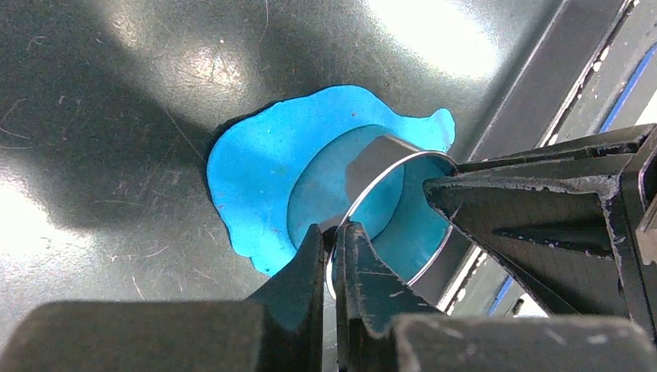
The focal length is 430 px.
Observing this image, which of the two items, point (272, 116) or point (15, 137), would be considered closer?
point (15, 137)

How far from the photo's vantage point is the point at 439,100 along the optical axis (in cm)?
19.9

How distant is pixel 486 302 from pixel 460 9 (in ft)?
0.817

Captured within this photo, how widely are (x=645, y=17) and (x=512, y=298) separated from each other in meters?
0.237

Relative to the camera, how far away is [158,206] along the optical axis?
0.141 m

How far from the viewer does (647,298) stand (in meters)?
0.113

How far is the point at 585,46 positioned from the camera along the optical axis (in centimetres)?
25.7

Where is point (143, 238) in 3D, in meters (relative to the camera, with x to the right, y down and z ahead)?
(-0.061, 0.017, 0.143)

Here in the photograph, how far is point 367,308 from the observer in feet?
0.264

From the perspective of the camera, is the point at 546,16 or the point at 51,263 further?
the point at 546,16

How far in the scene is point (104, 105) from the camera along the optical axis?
0.385 feet

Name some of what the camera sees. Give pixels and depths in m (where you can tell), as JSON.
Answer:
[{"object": "thin metal ring cutter", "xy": [398, 152]}, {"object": "blue dough", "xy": [253, 163], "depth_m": 0.151}, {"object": "black tray", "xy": [91, 79], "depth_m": 0.113}]

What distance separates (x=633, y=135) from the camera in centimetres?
13.4

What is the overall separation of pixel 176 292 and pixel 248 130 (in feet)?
0.223

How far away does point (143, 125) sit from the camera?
12.6 centimetres

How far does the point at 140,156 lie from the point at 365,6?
0.093m

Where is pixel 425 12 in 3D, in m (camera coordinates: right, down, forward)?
(0.039, -0.071, 0.169)

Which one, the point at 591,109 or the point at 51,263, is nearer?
the point at 51,263
